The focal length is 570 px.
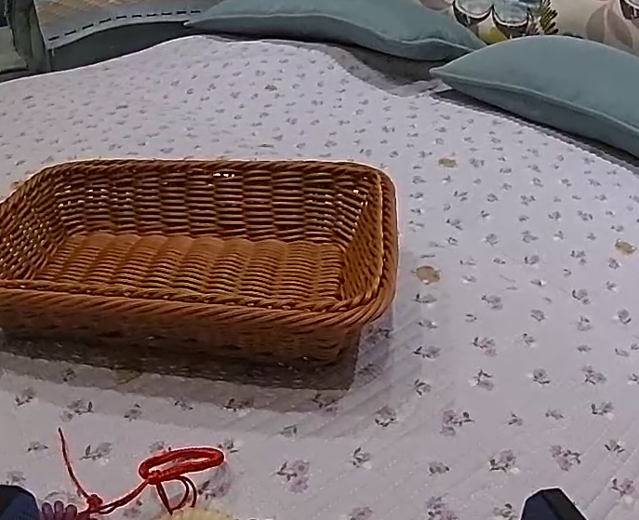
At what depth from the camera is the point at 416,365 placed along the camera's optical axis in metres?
0.34

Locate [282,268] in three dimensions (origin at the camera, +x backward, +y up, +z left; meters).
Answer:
(-0.404, -0.006, 0.026)

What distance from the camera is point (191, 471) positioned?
25.3cm

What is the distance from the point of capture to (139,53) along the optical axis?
1.14 meters

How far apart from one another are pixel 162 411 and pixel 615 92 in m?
0.68

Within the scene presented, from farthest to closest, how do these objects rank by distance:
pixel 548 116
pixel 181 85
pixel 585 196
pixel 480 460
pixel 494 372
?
pixel 181 85 > pixel 548 116 > pixel 585 196 > pixel 494 372 > pixel 480 460

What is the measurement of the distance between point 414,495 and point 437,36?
782 millimetres

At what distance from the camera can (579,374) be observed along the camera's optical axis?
1.087 ft

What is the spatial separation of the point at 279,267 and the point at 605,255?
302 millimetres

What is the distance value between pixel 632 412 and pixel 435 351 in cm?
13.0

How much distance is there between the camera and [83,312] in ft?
0.96

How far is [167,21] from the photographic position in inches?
47.84

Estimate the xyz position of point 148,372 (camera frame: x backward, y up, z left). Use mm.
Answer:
(-326, -66, 102)

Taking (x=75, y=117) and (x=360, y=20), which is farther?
(x=360, y=20)

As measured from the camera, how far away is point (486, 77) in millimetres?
767

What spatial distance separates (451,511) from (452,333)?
0.458ft

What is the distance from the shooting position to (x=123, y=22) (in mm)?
1156

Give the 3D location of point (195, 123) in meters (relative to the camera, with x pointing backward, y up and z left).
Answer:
(-0.716, 0.179, 0.157)

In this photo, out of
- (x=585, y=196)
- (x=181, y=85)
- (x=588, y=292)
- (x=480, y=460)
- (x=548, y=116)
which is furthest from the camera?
(x=181, y=85)

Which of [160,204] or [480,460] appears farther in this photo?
[160,204]

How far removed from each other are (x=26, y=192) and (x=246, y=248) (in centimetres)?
18.3

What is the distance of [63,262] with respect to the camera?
0.41 m

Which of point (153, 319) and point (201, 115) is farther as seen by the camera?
point (201, 115)
